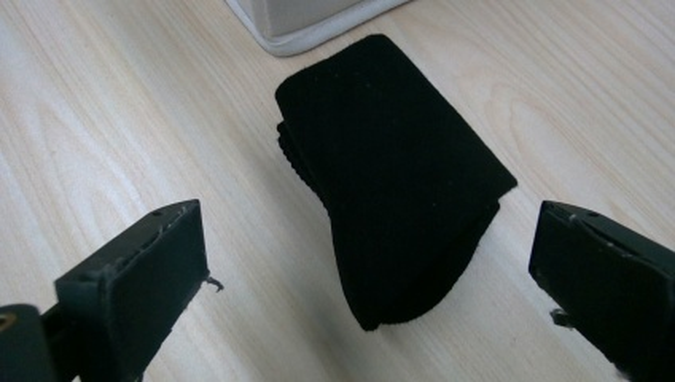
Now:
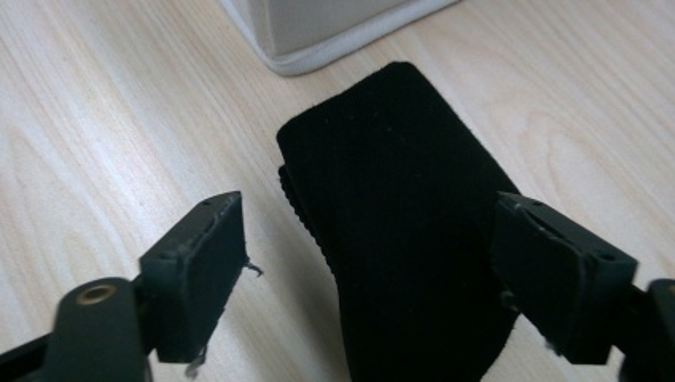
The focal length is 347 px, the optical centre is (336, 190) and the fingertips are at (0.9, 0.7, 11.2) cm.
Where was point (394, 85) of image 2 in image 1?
[372, 51]
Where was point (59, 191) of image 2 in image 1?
[85, 156]
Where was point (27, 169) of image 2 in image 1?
[56, 138]
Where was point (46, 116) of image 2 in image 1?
[71, 94]
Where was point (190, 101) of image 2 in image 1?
[197, 78]
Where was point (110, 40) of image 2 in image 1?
[126, 29]
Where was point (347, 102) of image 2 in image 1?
[333, 64]
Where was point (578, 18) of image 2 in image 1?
[532, 6]
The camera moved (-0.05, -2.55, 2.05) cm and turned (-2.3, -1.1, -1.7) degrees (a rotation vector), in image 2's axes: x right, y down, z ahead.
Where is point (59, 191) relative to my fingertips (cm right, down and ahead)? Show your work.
In image 1: (85, 156)
Lens distortion: small
Corrected for the turn = (85, 156) rotated by (2.3, 1.1, 1.7) degrees = (95, 135)
Disparity in y = 135 - 191 = -56 px
Pixels from centre = 135 - 190 = -55 px
Depth = (focal length * move down - pixels from centre * move ahead) / disparity = (347 * (-2.55) - (-55) * 2.05) / (-56) = (-884.85 - (-112.75)) / (-56) = -772.1 / (-56) = 13.8 cm
Right of the camera = (x - centre x) * depth / focal length = (59 - 336) * 13.8 / 347 = -11.0 cm
Down from the camera = (y - centre y) * depth / focal length = (191 - 190) * 13.8 / 347 = 0.0 cm
From the fingertips = (right, down, depth) - fingertips = (-11.0, 0.0, 13.8) - (0.9, 0.7, 11.2) = (-11.9, -0.7, 2.6) cm
Would the fingertips close on that exact spot? no
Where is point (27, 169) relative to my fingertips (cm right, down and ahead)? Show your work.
In image 1: (56, 138)
Lens distortion: small
Corrected for the turn = (56, 138) rotated by (2.3, 1.1, 1.7) degrees = (67, 116)
Disparity in y = 116 - 169 = -53 px
Pixels from centre = 116 - 190 = -74 px
Depth = (focal length * move down - pixels from centre * move ahead) / disparity = (347 * (-2.55) - (-74) * 2.05) / (-53) = (-884.85 - (-151.7)) / (-53) = -733.15 / (-53) = 13.8 cm
Right of the camera = (x - centre x) * depth / focal length = (27 - 336) * 13.8 / 347 = -12.3 cm
Down from the camera = (y - centre y) * depth / focal length = (169 - 190) * 13.8 / 347 = -0.8 cm
From the fingertips = (right, down, depth) - fingertips = (-12.3, -0.8, 13.8) - (0.9, 0.7, 11.2) = (-13.2, -1.5, 2.6) cm
Would the fingertips close on that exact spot? no
